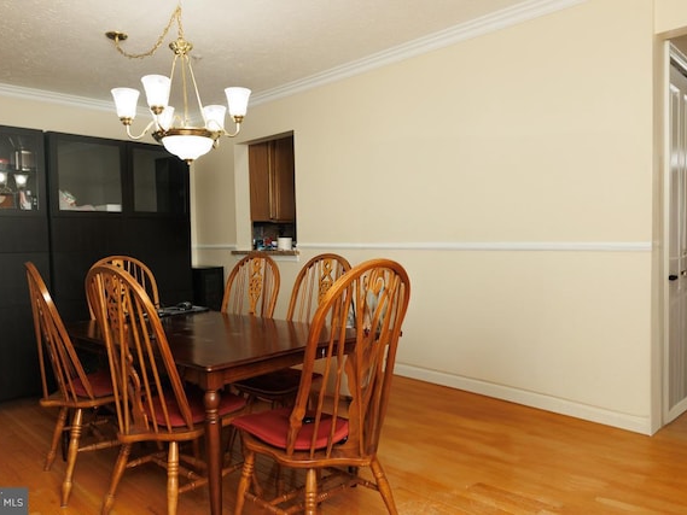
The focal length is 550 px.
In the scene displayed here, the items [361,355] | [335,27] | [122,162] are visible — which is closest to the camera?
[361,355]

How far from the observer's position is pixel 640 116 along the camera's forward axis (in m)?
2.77

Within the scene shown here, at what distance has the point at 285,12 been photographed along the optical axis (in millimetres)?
3089

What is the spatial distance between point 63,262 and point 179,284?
37.6 inches

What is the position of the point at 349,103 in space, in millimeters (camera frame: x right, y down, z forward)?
(45, -1176, 4170)

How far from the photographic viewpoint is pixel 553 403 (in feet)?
10.3

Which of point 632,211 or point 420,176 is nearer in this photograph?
point 632,211

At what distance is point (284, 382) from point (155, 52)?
2.48 meters

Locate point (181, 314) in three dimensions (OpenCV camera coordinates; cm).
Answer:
(-89, 31, 299)

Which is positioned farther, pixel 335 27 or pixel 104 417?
pixel 335 27

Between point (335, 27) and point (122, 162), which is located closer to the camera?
point (335, 27)

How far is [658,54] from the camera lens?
109 inches

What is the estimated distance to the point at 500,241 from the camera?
3345mm

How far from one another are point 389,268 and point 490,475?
125 centimetres

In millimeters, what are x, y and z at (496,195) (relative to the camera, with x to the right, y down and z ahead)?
(930, -374, 3347)

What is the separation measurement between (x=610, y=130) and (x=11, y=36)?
3.49 m

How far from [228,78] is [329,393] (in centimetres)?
262

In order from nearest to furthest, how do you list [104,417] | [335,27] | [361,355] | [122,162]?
[361,355] < [104,417] < [335,27] < [122,162]

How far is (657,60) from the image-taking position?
9.10ft

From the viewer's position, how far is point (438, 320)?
3.70 metres

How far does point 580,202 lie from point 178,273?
3112 mm

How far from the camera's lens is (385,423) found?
9.84 ft

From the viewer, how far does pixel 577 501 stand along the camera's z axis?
2.11 meters
